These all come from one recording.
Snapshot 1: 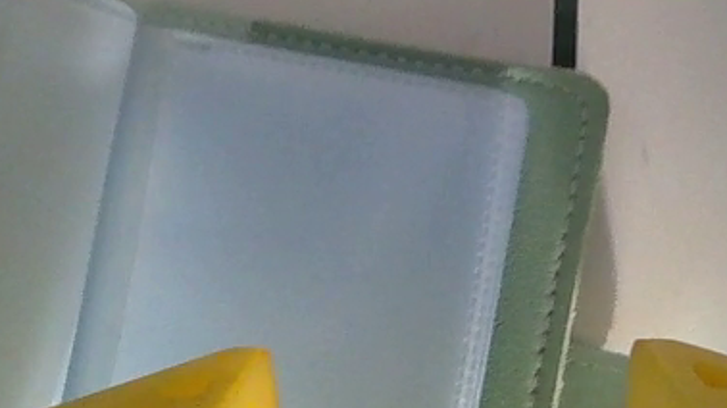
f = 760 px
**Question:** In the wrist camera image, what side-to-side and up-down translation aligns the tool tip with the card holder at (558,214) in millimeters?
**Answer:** Right 18mm / up 4mm

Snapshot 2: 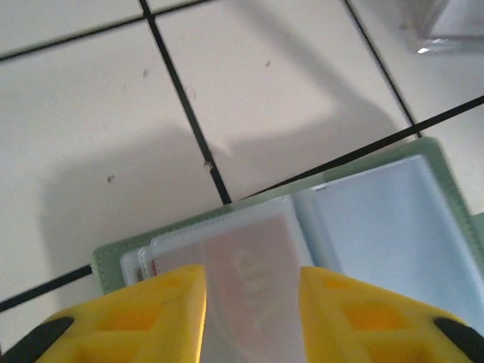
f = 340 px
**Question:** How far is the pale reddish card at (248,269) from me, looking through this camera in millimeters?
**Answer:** ~140mm

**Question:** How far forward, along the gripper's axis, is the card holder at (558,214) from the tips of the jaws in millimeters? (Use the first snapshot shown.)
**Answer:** ~31mm

